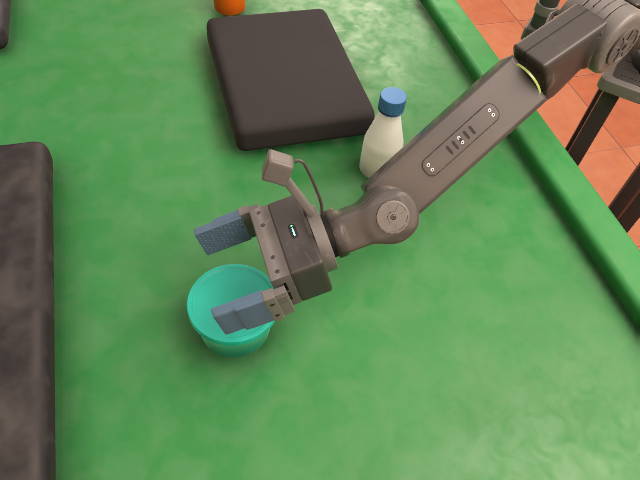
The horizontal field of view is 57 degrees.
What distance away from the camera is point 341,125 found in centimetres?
89.7

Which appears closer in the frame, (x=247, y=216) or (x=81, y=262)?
(x=247, y=216)

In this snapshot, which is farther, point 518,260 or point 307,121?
point 307,121

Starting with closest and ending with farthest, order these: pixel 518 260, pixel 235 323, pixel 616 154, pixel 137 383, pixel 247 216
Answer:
pixel 235 323, pixel 247 216, pixel 137 383, pixel 518 260, pixel 616 154

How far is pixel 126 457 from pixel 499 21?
2.578m

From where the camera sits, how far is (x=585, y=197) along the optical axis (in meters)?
0.849

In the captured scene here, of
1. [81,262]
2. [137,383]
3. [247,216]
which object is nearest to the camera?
[247,216]

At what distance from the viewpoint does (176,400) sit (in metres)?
0.652

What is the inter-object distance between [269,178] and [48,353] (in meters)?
0.326

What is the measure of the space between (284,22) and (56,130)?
1.386 feet

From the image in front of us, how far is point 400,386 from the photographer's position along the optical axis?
0.682m

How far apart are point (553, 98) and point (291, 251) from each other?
2093 millimetres

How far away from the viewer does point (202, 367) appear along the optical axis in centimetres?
67.8

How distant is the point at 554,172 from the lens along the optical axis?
87.6 centimetres

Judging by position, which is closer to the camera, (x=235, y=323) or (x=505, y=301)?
(x=235, y=323)

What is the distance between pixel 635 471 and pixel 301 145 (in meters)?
0.613

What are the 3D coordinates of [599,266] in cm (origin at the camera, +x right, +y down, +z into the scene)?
(38.2, 3.6, 79.9)

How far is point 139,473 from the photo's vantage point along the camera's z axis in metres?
0.602

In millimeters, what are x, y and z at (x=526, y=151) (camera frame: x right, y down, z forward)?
(324, -139, 918)

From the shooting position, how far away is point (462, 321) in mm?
741

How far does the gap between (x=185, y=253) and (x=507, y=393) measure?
1.439 ft

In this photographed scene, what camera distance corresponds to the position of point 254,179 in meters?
0.863

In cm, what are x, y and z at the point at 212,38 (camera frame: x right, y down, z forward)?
(-18.2, -34.1, 98.9)
